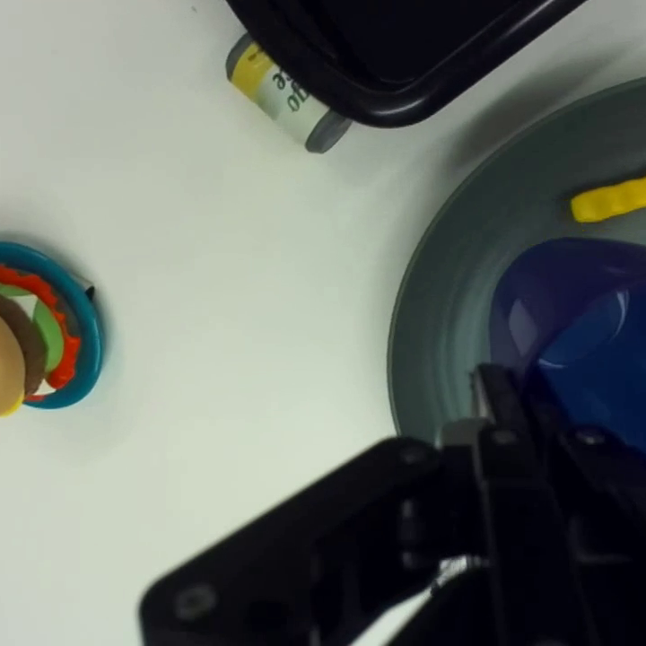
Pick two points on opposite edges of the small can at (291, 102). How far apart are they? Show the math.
Real span ≈ 5.6 cm
Edges: (231, 52), (336, 141)
Span in the image = √((336 − 231)² + (141 − 52)²) = 138 px
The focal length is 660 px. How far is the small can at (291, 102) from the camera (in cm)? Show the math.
Distance from the camera = focal length × real span / span in the image = 660 × 5.6 / 138 = 26.8 cm
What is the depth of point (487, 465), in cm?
11.6
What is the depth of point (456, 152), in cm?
29.1
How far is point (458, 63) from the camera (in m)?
0.255
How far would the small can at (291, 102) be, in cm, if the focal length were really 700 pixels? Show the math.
Distance from the camera = focal length × real span / span in the image = 700 × 5.6 / 138 = 28.4 cm
